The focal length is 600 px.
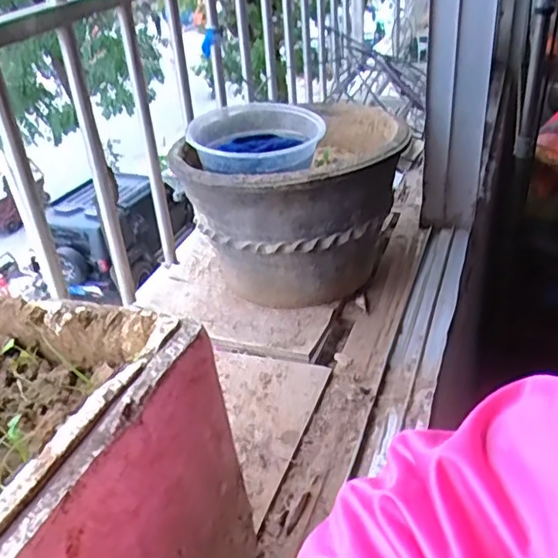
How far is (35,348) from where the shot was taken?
40.7 cm

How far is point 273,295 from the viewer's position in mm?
761

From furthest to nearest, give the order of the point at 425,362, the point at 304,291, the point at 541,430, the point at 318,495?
1. the point at 304,291
2. the point at 425,362
3. the point at 318,495
4. the point at 541,430

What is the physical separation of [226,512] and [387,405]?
0.871 feet

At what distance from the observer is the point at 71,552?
0.875 ft

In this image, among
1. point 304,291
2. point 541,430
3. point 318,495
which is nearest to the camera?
point 541,430

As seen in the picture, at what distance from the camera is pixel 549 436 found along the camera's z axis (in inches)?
8.87

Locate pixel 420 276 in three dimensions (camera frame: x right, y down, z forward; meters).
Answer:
(0.206, -0.004, 0.873)

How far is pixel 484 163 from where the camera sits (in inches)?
44.34

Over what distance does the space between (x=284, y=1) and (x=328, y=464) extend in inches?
38.46

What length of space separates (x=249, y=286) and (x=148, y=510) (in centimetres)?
45.4

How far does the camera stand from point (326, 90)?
1430 millimetres

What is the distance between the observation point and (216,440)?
387mm

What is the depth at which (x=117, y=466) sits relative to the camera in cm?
29.4

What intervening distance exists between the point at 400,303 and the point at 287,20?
0.770m

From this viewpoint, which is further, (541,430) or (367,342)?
(367,342)

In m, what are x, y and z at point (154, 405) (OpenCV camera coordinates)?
(-0.066, 0.068, 0.319)

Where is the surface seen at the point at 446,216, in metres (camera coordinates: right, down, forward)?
(0.252, -0.095, 0.900)

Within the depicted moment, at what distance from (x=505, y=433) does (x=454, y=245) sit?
0.682 meters

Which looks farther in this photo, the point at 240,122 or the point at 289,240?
the point at 240,122

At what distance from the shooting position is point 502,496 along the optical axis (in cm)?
21.8
